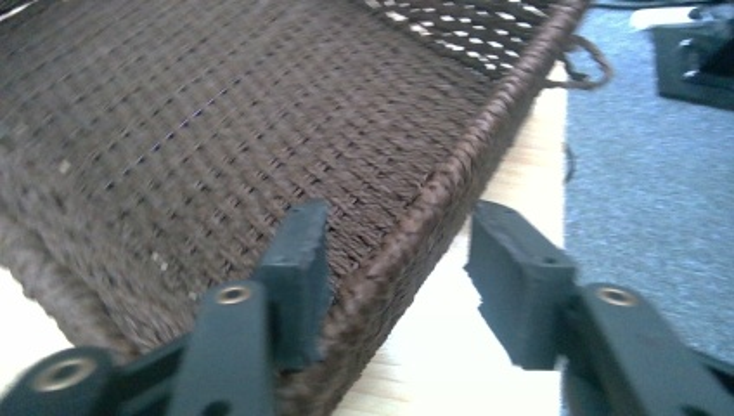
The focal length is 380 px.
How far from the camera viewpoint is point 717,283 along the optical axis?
0.885 m

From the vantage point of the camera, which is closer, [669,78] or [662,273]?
[662,273]

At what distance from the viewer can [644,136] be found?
42.89 inches

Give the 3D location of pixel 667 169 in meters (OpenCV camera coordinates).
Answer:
(0.835, -0.107, 1.036)

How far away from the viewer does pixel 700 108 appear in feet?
3.715

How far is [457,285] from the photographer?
8.19 inches

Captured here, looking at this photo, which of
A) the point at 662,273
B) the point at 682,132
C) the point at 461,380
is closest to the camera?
the point at 461,380

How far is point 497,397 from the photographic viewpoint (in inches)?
7.14

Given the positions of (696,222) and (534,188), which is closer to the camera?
(534,188)

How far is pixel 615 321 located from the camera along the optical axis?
0.061 meters

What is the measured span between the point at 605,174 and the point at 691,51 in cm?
61.8

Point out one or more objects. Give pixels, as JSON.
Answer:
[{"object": "woven basket", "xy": [260, 122]}]

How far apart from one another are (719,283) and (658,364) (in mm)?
1161

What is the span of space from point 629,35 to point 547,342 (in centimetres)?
161.8

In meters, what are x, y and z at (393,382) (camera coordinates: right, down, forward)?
(0.014, 0.086, 0.186)

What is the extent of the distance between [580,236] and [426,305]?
903mm

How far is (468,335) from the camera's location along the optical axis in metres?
0.195

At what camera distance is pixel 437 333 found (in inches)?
7.71
